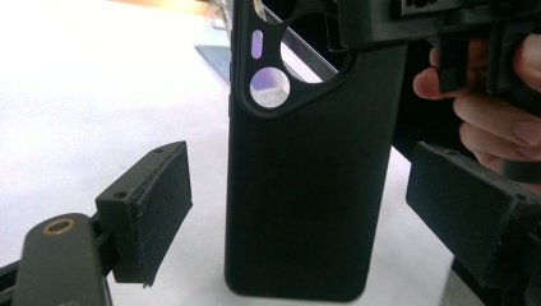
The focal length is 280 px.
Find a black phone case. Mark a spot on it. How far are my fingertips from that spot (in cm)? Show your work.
Where the fingertips would meet: at (295, 158), depth ≈ 11.2 cm
Black phone case: at (310, 144), depth ≈ 12.8 cm
Forward = object depth − fingertip depth = 12.8 − 11.2 = 1.6 cm
Right of the fingertips ≈ 0.9 cm
Down from the fingertips ≈ -0.6 cm
Distance = √(forward² + right² + down²) = √(1.6² + 0.9² + (-0.6)²) = 1.9 cm
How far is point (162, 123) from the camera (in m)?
0.252
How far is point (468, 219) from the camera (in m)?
0.069
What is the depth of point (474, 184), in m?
0.068
